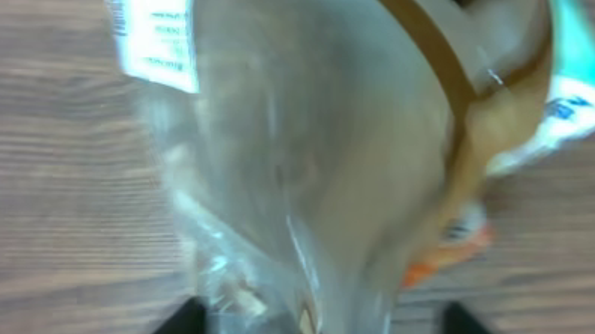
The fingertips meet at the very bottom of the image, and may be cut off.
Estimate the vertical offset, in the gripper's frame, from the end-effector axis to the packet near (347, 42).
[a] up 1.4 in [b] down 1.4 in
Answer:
[a] up 1.4 in
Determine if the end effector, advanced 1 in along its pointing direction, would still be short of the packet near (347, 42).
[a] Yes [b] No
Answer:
[a] Yes
